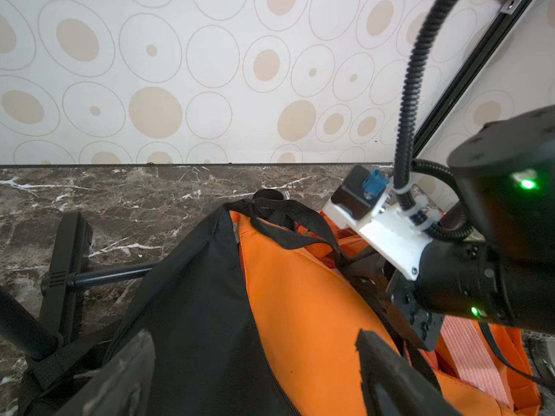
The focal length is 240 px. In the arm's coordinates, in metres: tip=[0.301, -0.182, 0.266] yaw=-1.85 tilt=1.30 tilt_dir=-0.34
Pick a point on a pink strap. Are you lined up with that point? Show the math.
Pink strap: at (476, 368)
Where the gripper would land if lowered vertically: below the image
Offset right in the image ~ 0.291 m
Offset up in the image ~ 0.052 m
Image right, in the arm's axes = (cos(yaw), sin(yaw)) = (cos(-1.85), sin(-1.85)) = (-0.276, -0.961)
Image up, in the arm's axes = (-sin(yaw), cos(yaw)) = (0.961, -0.276)
Move = offset right * image right + offset up * image up = 0.291 * (-0.276, -0.961) + 0.052 * (0.961, -0.276) = (-0.030, -0.294) m
New position = tip + move = (0.301, -0.182) + (-0.030, -0.294) = (0.271, -0.476) m
Distance to move = sqrt((-0.030)**2 + (-0.294)**2) = 0.296 m
Lined up (within 0.02 m)? 0.296 >= 0.02, so no
